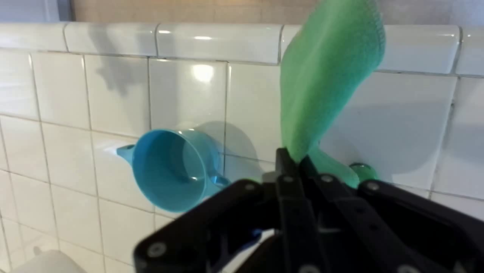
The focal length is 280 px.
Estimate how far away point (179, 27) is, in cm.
33.5
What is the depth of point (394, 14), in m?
1.025
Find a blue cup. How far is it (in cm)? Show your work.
Position in the image: (172, 171)
Edges: (139, 188), (216, 140)
Span in the image = sqrt((216 - 139)**2 + (188 - 140)**2) = 91 px
Real span ~ 10.7 cm
Distance from the camera = focal length * real span / span in the image = 280 * 10.7 / 91 = 32.9 cm
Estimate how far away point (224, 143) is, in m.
0.346
